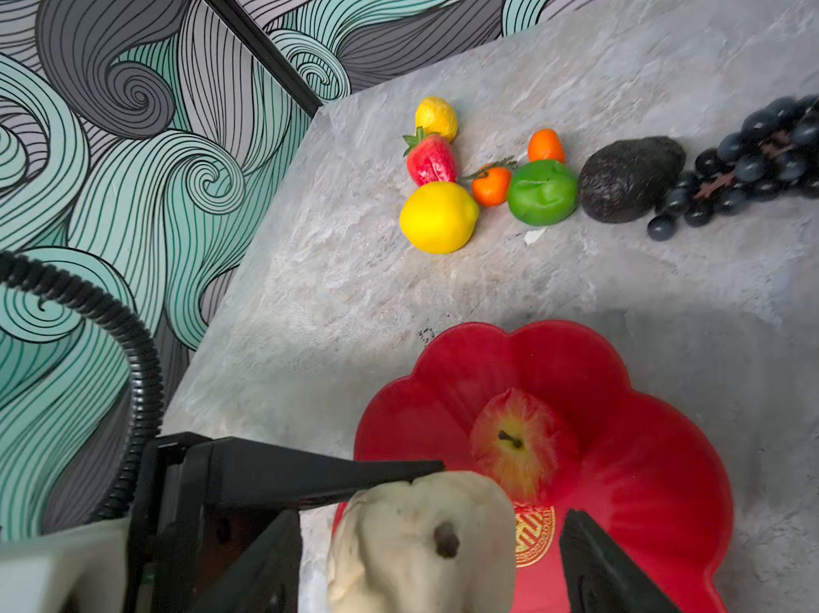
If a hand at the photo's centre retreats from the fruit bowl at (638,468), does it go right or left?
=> left
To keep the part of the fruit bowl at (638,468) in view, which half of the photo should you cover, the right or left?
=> left
